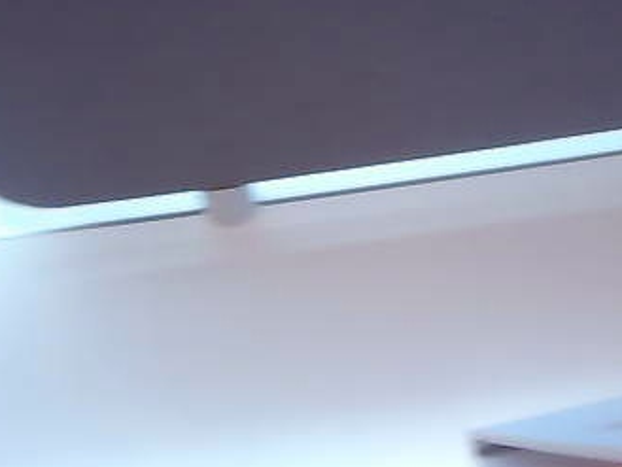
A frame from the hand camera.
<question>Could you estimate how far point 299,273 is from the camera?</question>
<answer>Somewhere near 0.363m.</answer>
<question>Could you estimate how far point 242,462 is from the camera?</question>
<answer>Somewhere near 0.298m.</answer>
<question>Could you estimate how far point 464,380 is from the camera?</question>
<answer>Somewhere near 0.310m.</answer>
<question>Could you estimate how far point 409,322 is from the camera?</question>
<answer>Somewhere near 0.334m.</answer>
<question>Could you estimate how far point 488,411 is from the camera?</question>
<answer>Somewhere near 0.298m.</answer>
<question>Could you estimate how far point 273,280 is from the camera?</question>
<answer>Somewhere near 0.362m.</answer>
